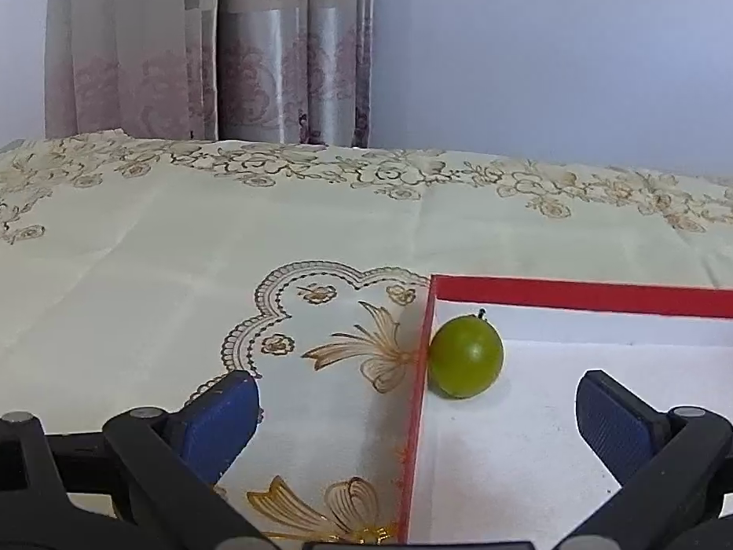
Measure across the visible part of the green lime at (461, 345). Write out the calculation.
True size: about 3.5 cm
Edge pixels: (453, 319), (476, 394)
Size in the image = sqrt((476 - 453)^2 + (394 - 319)^2) = 78 px
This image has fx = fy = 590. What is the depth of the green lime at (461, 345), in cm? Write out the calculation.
Depth = focal length * true size / size in the image = 590 * 3.5 / 78 = 26.5 cm
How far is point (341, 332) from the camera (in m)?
0.30
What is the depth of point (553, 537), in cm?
19.0
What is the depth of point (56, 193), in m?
0.43
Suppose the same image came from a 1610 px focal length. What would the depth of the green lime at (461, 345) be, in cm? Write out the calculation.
Depth = focal length * true size / size in the image = 1610 * 3.5 / 78 = 72.2 cm
